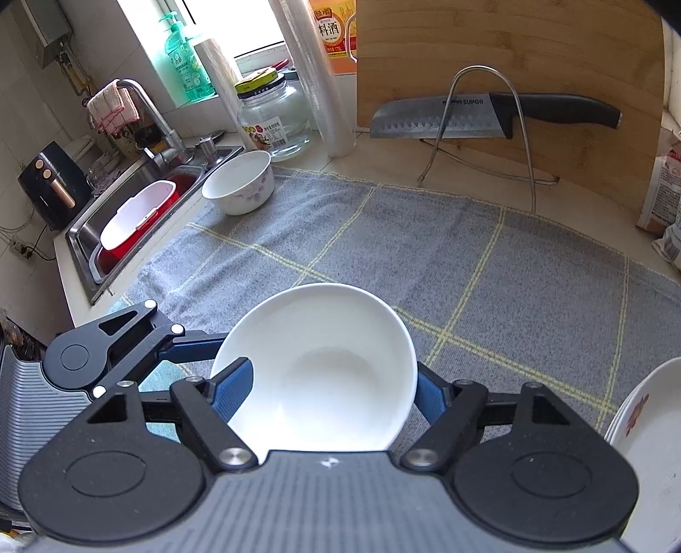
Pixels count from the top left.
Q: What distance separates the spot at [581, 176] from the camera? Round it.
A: 21cm.
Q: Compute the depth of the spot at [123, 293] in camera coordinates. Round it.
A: 42cm.
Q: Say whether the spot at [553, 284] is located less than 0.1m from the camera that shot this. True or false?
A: False.
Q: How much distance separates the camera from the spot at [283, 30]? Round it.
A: 30cm.
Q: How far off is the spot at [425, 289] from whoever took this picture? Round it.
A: 27cm.
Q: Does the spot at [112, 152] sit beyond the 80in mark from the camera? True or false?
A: False.
